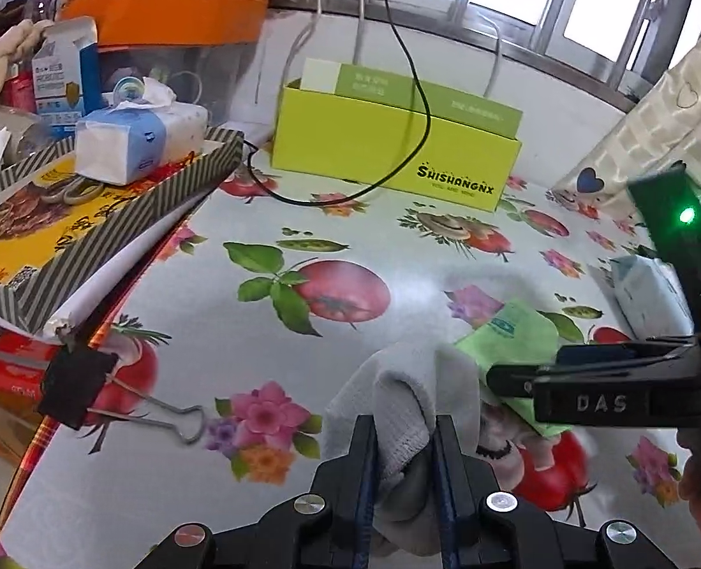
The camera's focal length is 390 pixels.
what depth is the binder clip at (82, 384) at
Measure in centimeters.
The camera is 17.1 centimeters from the binder clip at (82, 384).
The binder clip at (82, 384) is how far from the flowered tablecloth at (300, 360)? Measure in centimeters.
That's roughly 12.6 centimeters.
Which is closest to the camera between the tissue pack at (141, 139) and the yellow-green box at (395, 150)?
Pretty sure it's the tissue pack.
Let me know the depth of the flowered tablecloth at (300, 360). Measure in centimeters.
It's 21.4 centimeters away.
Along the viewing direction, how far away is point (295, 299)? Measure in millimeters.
Point (295, 299) sits about 256 millimeters away.
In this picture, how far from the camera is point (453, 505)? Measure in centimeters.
I'd say 7.2 centimeters.
